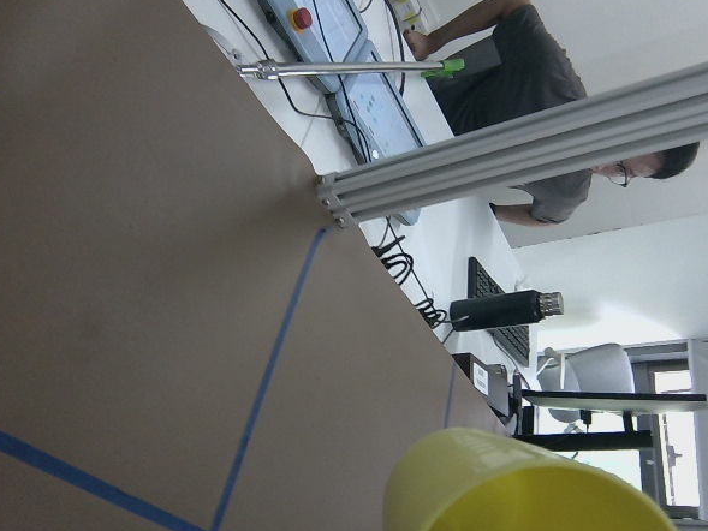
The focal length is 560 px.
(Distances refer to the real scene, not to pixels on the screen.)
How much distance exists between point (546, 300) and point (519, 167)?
603 millimetres

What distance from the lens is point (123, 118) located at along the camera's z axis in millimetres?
444

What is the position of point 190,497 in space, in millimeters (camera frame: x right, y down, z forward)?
(-138, 197, 469)

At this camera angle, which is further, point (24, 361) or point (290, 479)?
point (290, 479)

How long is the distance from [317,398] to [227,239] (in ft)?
0.770

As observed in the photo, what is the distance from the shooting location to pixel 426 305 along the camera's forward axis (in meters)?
1.134

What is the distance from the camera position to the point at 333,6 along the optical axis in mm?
954

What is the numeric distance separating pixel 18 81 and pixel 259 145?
10.57 inches

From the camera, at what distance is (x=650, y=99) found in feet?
1.625

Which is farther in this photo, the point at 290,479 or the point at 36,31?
the point at 290,479

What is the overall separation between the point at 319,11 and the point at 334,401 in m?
0.627

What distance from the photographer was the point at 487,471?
19.4 centimetres

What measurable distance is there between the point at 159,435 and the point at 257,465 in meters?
0.139

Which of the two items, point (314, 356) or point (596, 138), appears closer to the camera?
point (596, 138)

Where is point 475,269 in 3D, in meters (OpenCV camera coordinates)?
(0.302, 0.011, 1.390)

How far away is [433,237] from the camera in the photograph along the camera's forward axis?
122.3 centimetres

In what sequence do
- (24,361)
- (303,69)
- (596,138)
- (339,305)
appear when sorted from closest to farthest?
(24,361) < (596,138) < (339,305) < (303,69)

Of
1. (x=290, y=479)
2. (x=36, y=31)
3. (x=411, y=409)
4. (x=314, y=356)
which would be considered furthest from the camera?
(x=411, y=409)

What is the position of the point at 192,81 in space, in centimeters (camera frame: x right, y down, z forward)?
(-15.0, -17.1, 52.3)

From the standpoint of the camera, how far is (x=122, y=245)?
1.414 ft

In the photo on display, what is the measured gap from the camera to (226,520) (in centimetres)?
50.4

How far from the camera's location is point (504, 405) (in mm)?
1187

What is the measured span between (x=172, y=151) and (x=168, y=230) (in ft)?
0.230
